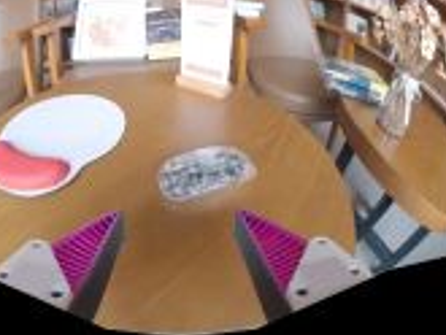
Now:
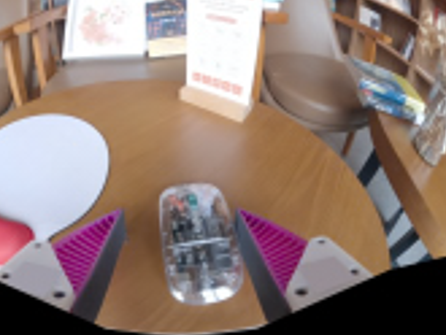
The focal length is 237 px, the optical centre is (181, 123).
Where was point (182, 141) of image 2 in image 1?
[178, 109]
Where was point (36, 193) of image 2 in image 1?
[69, 141]
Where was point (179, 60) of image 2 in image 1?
[174, 62]
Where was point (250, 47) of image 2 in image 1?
[226, 42]
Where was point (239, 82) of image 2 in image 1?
[219, 68]
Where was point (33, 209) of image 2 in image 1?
[68, 151]
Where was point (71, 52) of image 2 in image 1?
[80, 54]
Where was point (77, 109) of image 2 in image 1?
[96, 91]
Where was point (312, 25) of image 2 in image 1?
[294, 31]
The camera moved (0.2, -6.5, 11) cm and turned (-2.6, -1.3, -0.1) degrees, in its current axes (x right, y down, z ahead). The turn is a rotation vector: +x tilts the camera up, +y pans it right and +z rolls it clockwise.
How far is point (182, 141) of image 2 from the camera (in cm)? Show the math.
Match in image 1: (178, 109)
Lens distortion: small
Corrected for the turn = (178, 109) rotated by (2.6, 1.3, 0.1) degrees = (183, 98)
Parallax in y = 98 - 141 = -43 px
Pixels from centre = 98 - 123 = -25 px
Depth = (focal length · move down - pixels from centre · move ahead) / parallax = (237 · (-6.5) - (-25) · 11) / (-43) = (-1540.5 - (-275)) / (-43) = -1265.5 / (-43) = 29.4 cm
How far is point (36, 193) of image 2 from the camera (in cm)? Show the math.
Match in image 1: (69, 141)
Lens distortion: too large to triangulate
Depth by eye ≈ 21.7 cm
